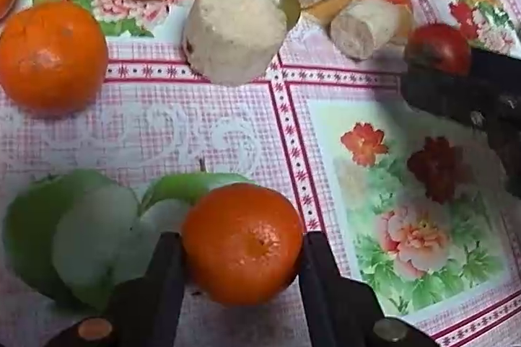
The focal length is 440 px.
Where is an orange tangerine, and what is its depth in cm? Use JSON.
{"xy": [243, 243], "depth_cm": 10.6}
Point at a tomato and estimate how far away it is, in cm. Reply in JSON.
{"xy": [438, 48], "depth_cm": 16.6}
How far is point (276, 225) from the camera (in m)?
0.111
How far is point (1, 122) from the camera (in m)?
0.131
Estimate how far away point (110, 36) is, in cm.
15.9
